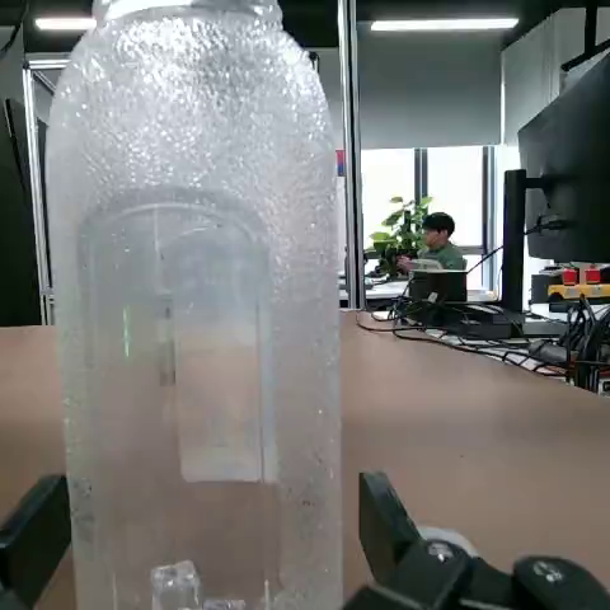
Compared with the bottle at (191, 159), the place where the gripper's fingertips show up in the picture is lower.
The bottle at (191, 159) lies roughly 3.8in from the fingertips.
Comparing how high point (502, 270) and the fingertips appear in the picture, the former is higher.
